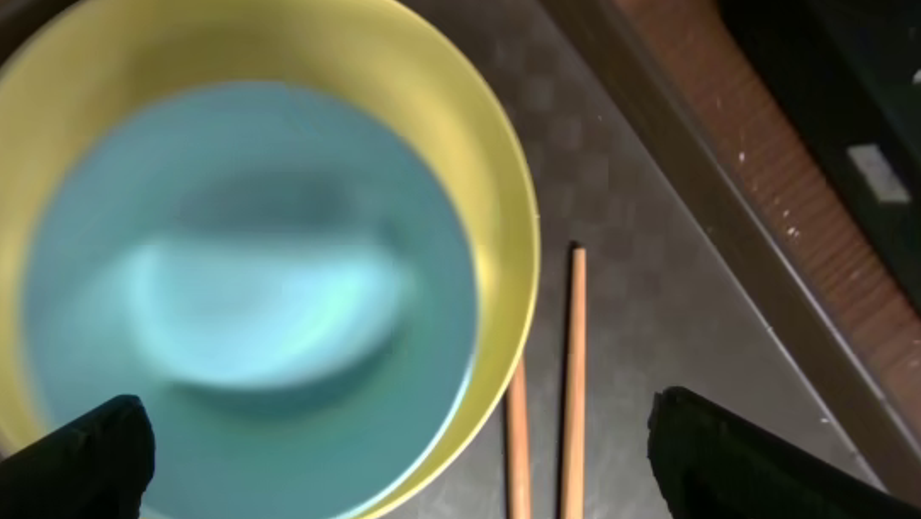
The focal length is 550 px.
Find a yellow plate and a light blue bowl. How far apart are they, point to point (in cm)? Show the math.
Yellow plate: pixel (199, 22), depth: about 18.4 cm
Light blue bowl: pixel (252, 291), depth: about 19.1 cm
Difference across the image: about 9.2 cm
Depth difference = 19.1 - 18.4 = 0.7 cm
Distance = sqrt(difference across the image^2 + depth difference^2) = sqrt(9.2^2 + 0.7^2) = 9.2 cm
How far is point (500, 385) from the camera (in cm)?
17.3
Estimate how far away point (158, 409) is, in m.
0.179
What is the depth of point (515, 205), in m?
0.184
